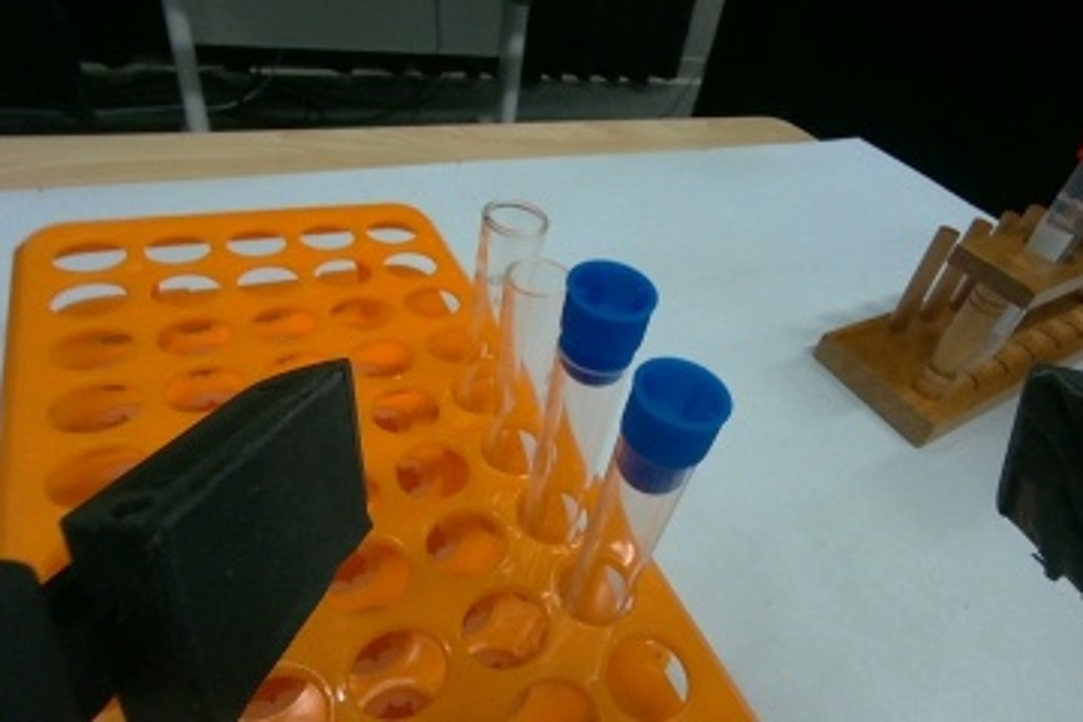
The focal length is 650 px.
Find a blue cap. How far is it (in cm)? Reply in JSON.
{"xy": [612, 296], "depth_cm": 11.6}
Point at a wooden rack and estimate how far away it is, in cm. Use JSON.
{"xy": [913, 356], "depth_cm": 31.4}
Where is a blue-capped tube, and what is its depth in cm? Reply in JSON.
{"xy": [675, 416], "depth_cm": 9.8}
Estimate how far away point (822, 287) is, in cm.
38.1
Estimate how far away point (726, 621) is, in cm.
20.3
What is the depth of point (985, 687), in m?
0.205
